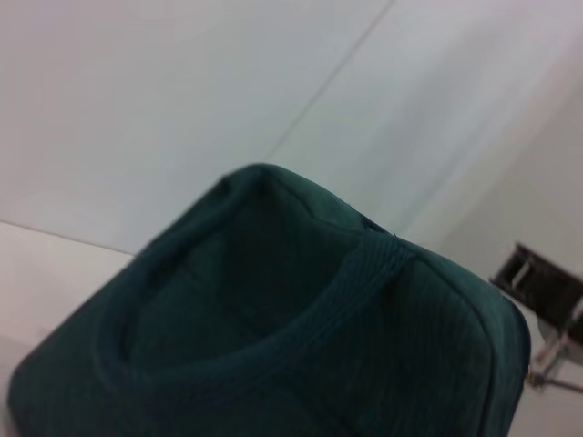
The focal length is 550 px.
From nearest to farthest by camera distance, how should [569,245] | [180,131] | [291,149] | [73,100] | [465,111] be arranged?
[73,100], [180,131], [291,149], [465,111], [569,245]

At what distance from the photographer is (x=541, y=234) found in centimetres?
147.8

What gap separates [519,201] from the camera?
1500 mm

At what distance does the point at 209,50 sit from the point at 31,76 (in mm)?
158

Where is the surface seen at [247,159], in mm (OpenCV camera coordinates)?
(-44, -70, 643)

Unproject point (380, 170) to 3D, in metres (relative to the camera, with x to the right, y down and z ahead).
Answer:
(0.157, -0.083, 0.922)

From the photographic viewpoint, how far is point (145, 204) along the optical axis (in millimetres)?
571

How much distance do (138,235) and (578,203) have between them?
128.1 cm

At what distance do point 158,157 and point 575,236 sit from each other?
128.0 centimetres

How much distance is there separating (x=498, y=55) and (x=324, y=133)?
423 mm

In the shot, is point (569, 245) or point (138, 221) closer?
point (138, 221)

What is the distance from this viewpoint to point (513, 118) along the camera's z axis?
124.5 cm

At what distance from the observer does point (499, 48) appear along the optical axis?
93.7cm

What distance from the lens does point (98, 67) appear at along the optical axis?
0.432 metres

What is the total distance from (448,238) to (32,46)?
1.295 metres

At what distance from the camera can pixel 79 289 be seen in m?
0.450

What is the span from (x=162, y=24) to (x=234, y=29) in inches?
3.07

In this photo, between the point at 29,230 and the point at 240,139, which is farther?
the point at 240,139

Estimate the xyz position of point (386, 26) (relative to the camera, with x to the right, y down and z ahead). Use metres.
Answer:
(0.121, -0.232, 0.668)

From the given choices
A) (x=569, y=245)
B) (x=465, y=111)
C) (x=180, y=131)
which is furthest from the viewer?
(x=569, y=245)

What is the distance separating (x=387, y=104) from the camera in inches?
31.16

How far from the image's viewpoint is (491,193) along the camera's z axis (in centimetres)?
151.5

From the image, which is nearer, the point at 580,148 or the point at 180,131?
the point at 180,131
